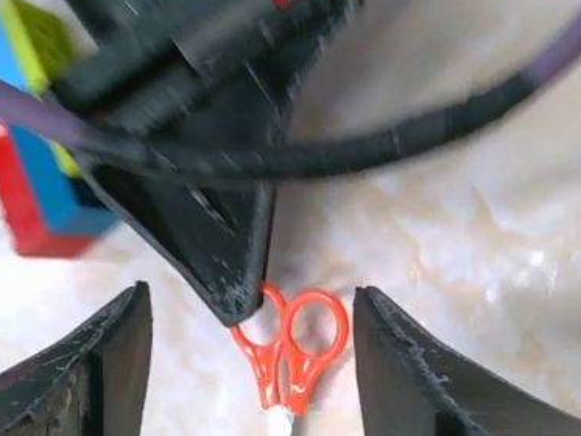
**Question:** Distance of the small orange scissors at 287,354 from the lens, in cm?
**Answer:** 25.1 cm

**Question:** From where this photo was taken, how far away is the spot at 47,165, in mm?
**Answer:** 277 mm

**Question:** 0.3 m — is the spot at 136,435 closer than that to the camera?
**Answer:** yes

